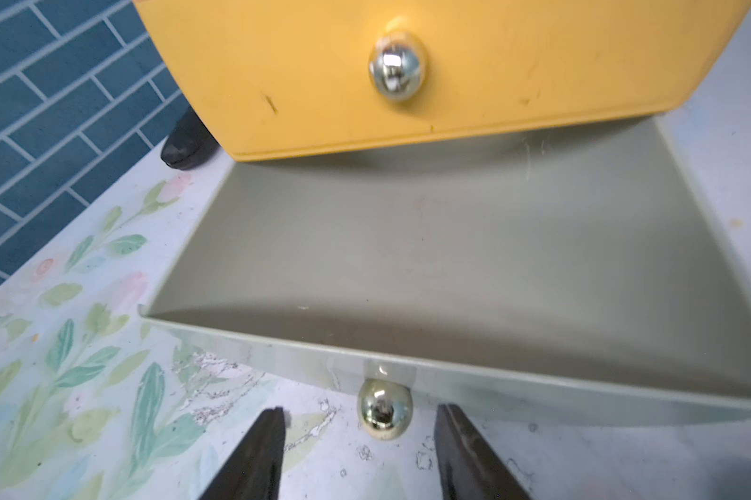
**In the real world, how wide is the brass knob at <398, 63>? (in centimetres) Reply in plain English.**
2.3 cm wide.

**The yellow drawer at <562, 33> and the brass knob at <398, 63>: distance? (in centimetres) Reply in plain English.**
~5.8 cm

**How far off is the brass knob at <398, 63> from whoever took this picture? (in centimetres) Reply in plain English.**
Its depth is about 11.9 cm.

**Quick one: depth of the yellow drawer? (in centimetres) Reply in plain English.**
Around 11.4 cm.

